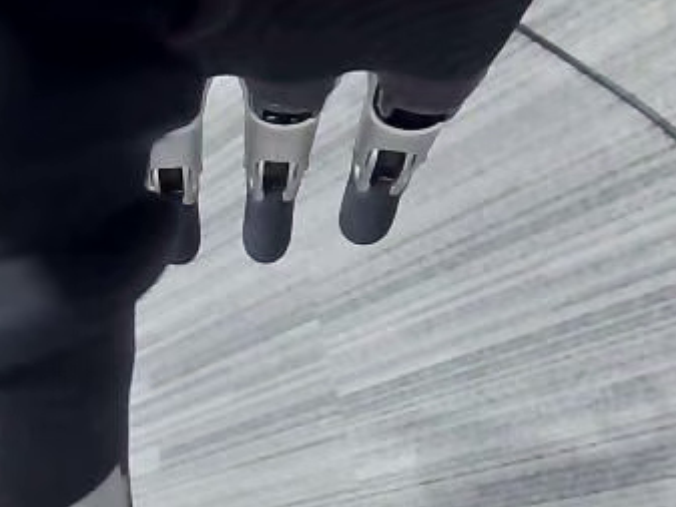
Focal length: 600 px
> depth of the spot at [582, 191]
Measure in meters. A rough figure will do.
0.63 meters
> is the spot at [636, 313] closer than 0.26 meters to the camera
No
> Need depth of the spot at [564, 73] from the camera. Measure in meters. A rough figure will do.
0.68 meters
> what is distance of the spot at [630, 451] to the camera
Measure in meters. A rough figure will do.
0.55 meters
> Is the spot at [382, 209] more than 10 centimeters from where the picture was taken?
Yes
